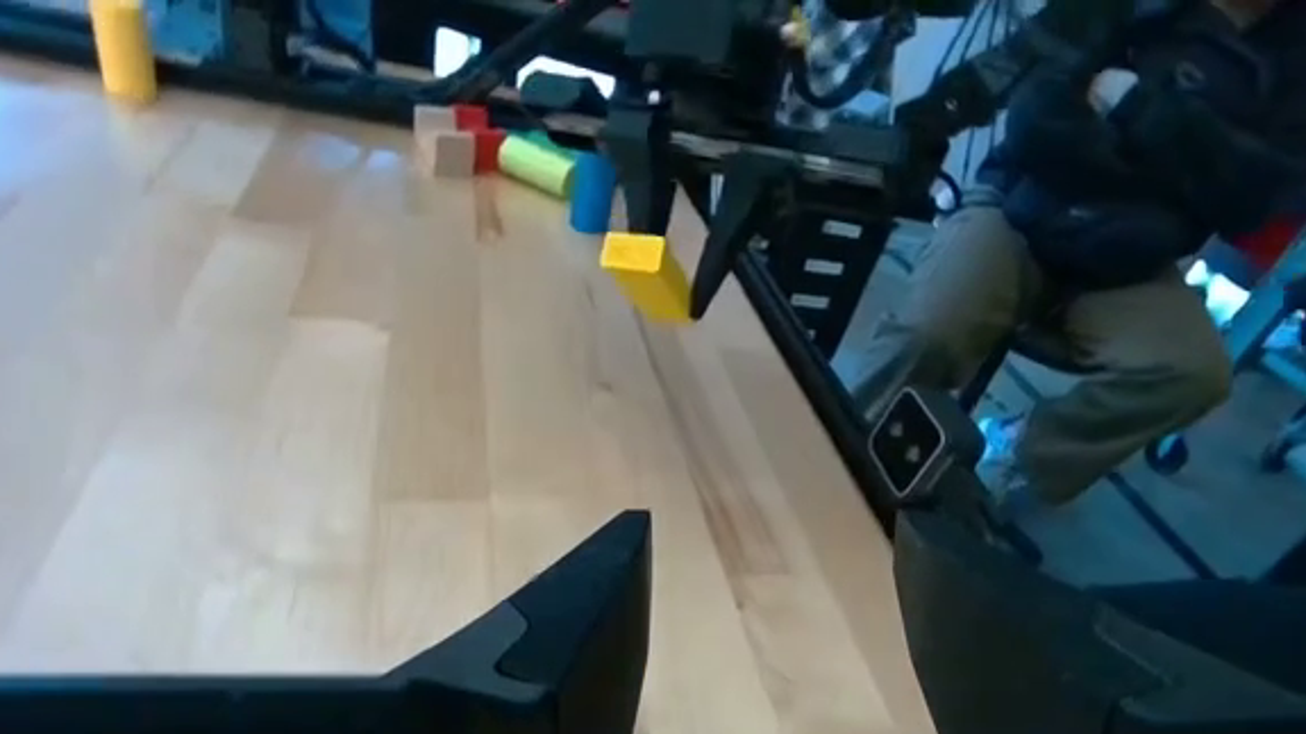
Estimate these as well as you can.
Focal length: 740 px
Query: Would the yellow block near (641, 262) make it through a 1 cm-wide passage? True or false?
Result: False
Query: Quick one: the yellow block near (641, 262) or the blue cylinder near (596, 205), which is farther out from the camera?
Result: The blue cylinder
